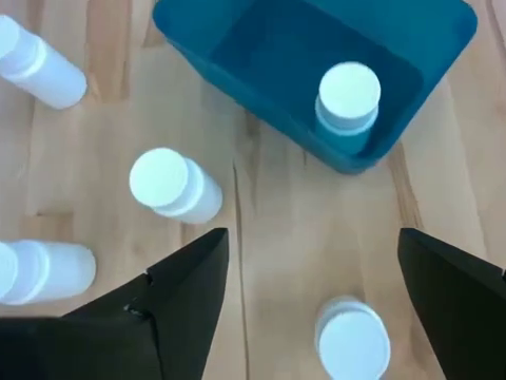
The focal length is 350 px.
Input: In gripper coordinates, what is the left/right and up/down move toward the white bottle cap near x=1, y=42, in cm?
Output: 20.7 cm to the left and 6.7 cm up
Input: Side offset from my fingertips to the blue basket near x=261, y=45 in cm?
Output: 3.4 cm to the left
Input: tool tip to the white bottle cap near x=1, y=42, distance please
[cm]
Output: 26.7 cm
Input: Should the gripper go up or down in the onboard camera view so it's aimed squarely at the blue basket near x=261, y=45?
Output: up
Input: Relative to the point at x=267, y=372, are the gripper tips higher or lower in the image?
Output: higher
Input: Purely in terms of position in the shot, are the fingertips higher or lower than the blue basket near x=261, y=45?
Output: lower
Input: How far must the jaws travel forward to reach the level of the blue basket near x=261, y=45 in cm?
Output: 22.1 cm
